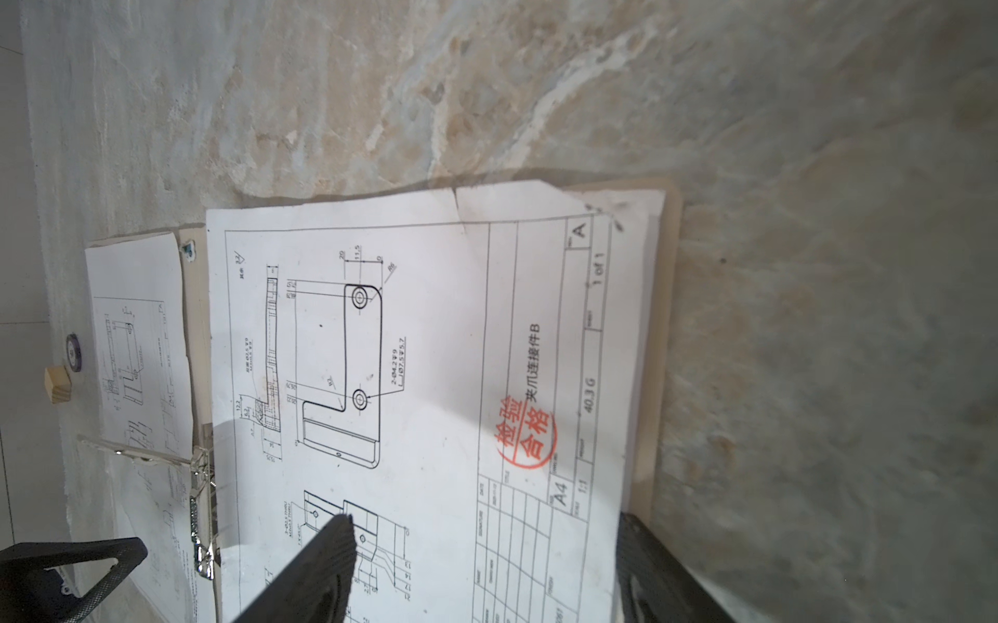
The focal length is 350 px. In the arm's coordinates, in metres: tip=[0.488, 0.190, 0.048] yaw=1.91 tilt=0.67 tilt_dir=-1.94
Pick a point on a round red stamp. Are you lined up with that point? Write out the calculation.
Round red stamp: at (527, 432)
Going straight down, the gripper lands at: (519, 489)
Error right in the image: about 0.003 m
Error up in the image: about 0.019 m
Image right, in the arm's axes = (cos(yaw), sin(yaw)) = (cos(1.91), sin(1.91)) = (-0.333, 0.943)
Image up, in the arm's axes = (-sin(yaw), cos(yaw)) = (-0.943, -0.333)
Move = error right * image right + error up * image up = 0.003 * (-0.333, 0.943) + 0.019 * (-0.943, -0.333) = (-0.019, -0.003) m
Target = tip + move = (0.488, 0.190) + (-0.019, -0.003) = (0.469, 0.187) m
Distance to move = sqrt((-0.019)^2 + (-0.003)^2) = 0.019 m
Lined up (within 0.02 m)? 0.019 < 0.02, so yes
